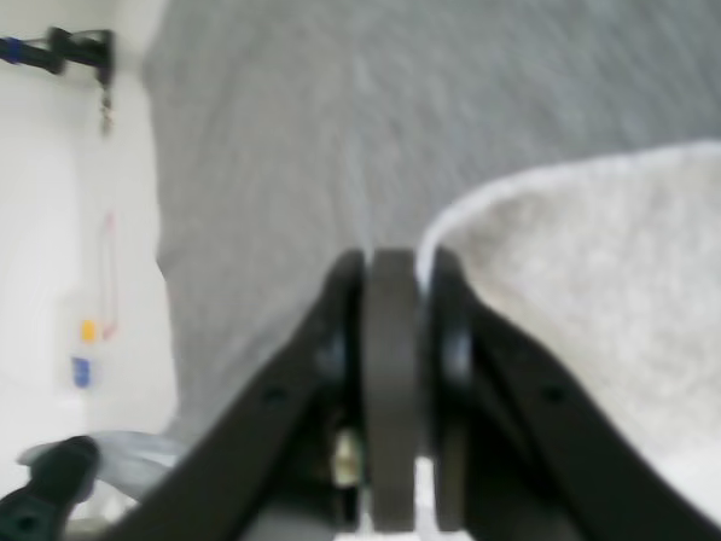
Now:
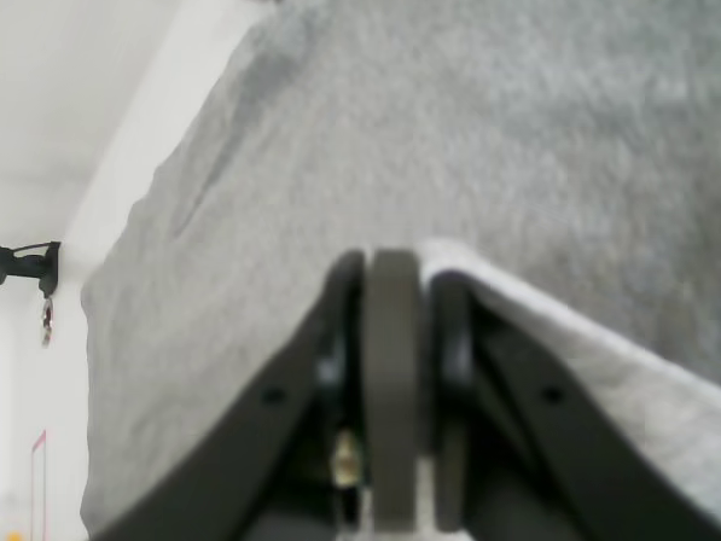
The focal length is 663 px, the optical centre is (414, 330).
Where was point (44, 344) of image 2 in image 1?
[104, 136]
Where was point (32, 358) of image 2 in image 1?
[93, 150]
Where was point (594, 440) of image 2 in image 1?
on the gripper
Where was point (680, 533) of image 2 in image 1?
on the gripper
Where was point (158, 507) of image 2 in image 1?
on the gripper
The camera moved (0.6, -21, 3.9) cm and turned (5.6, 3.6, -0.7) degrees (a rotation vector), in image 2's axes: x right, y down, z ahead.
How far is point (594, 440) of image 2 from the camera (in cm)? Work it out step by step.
In image 1: it moves with the camera, so can't triangulate
Estimated depth ≈ 7.7 cm
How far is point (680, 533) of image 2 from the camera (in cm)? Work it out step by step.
In image 1: it moves with the camera, so can't triangulate
Estimated depth ≈ 6.3 cm
